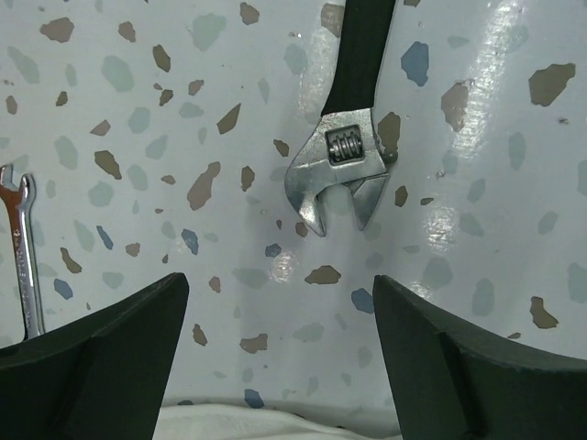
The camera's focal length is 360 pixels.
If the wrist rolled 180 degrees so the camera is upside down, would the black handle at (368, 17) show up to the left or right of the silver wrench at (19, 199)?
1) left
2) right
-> 1
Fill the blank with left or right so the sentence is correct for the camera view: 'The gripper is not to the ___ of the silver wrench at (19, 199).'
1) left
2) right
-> 1
